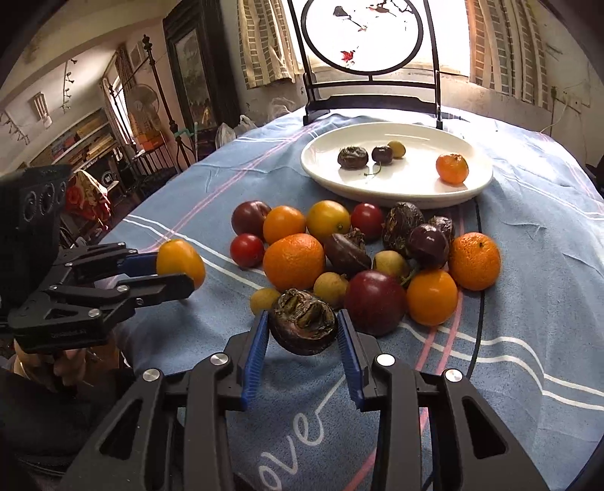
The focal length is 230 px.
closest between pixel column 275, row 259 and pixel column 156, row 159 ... pixel column 275, row 259
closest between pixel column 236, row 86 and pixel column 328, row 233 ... pixel column 328, row 233
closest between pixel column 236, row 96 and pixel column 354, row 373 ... pixel column 354, row 373
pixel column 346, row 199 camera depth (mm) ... 246
